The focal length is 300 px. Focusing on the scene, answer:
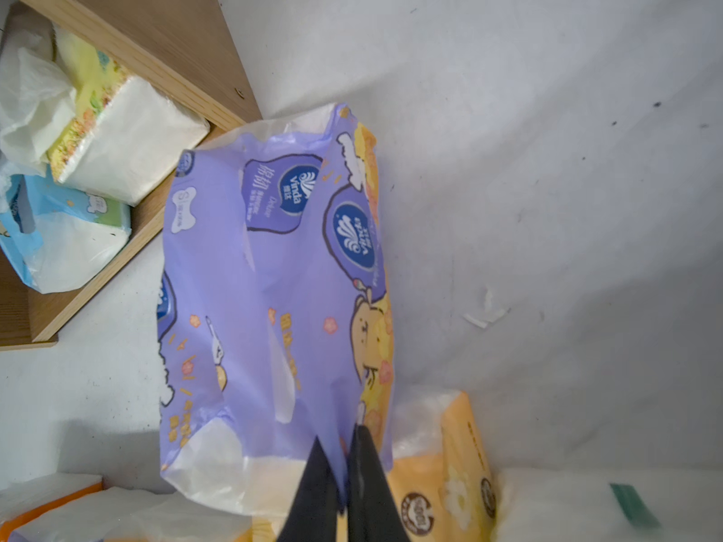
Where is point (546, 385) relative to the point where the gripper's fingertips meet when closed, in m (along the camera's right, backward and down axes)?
(0.073, -0.022, -0.011)

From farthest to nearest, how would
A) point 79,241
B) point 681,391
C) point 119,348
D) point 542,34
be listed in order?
point 119,348
point 79,241
point 542,34
point 681,391

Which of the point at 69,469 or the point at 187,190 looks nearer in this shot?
the point at 187,190

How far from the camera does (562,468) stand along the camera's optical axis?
113 millimetres

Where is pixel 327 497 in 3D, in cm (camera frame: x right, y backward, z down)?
(-0.8, -6.9, 4.8)

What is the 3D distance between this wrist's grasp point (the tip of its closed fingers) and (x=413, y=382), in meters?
0.052

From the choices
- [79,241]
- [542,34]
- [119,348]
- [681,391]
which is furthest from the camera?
[119,348]

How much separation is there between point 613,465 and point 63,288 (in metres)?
0.335

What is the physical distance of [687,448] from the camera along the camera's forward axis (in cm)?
10.1

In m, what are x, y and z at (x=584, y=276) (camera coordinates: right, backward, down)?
(0.082, -0.116, 0.002)

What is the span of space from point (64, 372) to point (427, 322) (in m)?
0.364

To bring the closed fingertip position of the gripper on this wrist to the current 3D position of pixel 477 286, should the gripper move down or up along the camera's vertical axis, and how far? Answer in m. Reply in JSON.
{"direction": "up", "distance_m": 0.045}

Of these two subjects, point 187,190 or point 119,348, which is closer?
point 187,190

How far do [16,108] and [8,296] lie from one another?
24.1 cm

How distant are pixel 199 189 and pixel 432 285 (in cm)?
10.6

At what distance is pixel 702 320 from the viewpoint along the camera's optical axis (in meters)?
0.102

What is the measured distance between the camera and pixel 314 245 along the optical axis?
90 mm

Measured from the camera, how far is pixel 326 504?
0.067 metres

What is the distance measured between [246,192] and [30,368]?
16.25 inches

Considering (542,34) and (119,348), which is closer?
(542,34)

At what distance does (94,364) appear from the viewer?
26.0 centimetres

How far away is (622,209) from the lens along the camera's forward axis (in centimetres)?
11.4

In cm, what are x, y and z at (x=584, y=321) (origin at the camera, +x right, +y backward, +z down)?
(8.1, -11.5, 1.7)

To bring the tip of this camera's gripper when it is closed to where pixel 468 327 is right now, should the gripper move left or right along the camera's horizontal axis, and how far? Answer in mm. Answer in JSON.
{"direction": "right", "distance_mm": 49}

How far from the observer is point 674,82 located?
0.112 meters

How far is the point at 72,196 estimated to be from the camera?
17.6cm

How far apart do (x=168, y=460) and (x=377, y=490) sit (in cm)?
8.5
